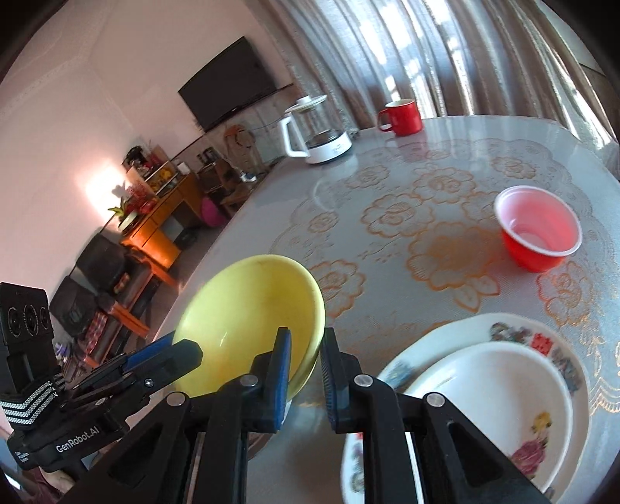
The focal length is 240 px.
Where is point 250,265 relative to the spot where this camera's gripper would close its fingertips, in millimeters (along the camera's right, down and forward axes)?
(-42, -41, 48)

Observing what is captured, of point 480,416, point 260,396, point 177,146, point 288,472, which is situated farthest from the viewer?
point 177,146

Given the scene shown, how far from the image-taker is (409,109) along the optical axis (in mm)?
444

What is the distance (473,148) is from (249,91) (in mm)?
1956

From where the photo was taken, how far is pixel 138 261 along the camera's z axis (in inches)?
83.99

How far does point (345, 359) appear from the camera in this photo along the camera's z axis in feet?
0.316

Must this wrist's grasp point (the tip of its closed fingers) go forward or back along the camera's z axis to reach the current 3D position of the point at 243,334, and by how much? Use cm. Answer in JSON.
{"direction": "forward", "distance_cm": 4.7}

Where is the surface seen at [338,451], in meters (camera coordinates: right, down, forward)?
(0.029, 0.157, 0.163)

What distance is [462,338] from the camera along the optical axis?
148 millimetres

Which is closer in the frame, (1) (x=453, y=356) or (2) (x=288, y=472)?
(1) (x=453, y=356)

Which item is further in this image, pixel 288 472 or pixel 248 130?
pixel 248 130

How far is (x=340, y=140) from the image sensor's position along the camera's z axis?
52.8 cm

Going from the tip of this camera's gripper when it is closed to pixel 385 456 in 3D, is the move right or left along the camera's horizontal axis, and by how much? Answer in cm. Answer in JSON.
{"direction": "right", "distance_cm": 2.0}

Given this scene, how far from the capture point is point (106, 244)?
1987 mm

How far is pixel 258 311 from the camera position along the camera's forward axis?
0.179 metres

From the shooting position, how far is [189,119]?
1.949m

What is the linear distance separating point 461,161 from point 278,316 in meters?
0.429

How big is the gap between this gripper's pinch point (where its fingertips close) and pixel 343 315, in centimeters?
13.8

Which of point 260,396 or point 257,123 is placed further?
point 257,123

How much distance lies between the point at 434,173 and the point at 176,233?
3228mm

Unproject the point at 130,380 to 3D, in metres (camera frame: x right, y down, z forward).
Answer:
(-0.092, 0.058, 0.091)

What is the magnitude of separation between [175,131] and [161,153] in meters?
0.512

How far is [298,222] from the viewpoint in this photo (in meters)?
0.430

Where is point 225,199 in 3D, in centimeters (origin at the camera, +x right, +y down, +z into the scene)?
(-75.8, -67.9, 211.6)

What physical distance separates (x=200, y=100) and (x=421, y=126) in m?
2.214

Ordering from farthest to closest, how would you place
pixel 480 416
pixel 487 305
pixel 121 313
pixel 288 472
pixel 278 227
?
pixel 121 313
pixel 278 227
pixel 487 305
pixel 288 472
pixel 480 416

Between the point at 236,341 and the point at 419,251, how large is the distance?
22.9cm
